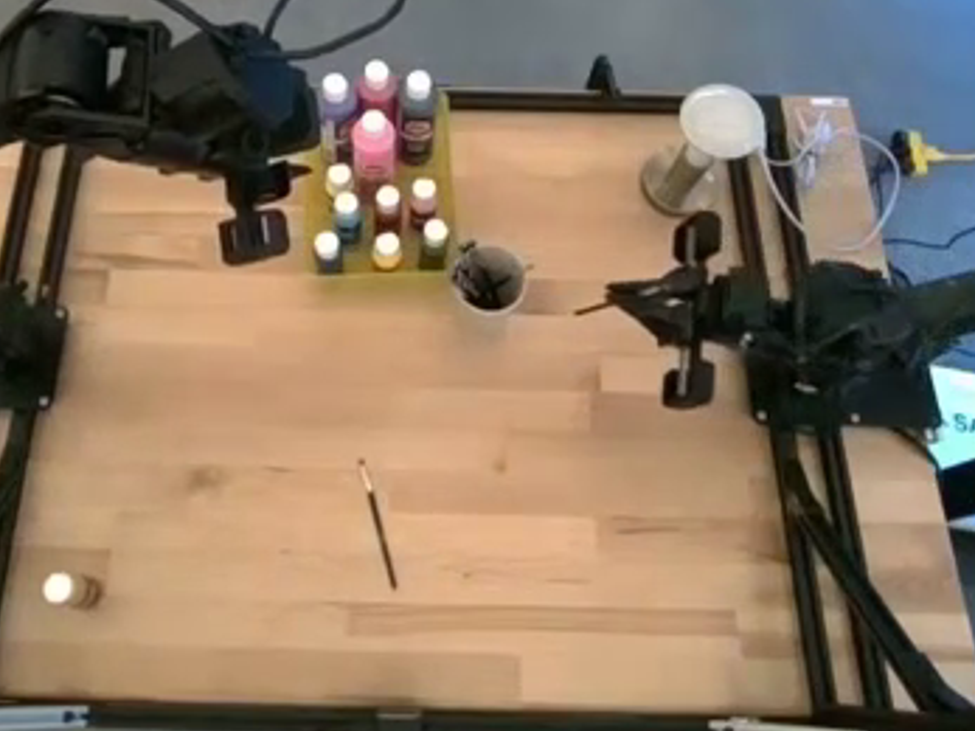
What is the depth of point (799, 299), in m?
0.807
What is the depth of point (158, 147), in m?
0.585
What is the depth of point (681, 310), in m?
0.828
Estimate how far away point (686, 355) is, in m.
0.837
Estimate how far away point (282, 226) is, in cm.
65.7
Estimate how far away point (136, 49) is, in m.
0.552
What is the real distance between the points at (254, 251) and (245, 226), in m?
0.021
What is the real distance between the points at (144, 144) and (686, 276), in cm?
51.6
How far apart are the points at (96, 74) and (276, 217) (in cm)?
17.0
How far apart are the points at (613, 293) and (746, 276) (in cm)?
11.8
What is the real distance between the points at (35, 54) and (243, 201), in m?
0.194
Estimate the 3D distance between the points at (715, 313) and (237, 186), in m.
0.457
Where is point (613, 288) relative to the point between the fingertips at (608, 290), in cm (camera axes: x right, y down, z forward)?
0.4, -0.3, -0.4
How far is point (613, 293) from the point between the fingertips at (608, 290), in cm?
0.8
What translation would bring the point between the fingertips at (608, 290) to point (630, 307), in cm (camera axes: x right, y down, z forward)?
2.0, 1.6, -0.4
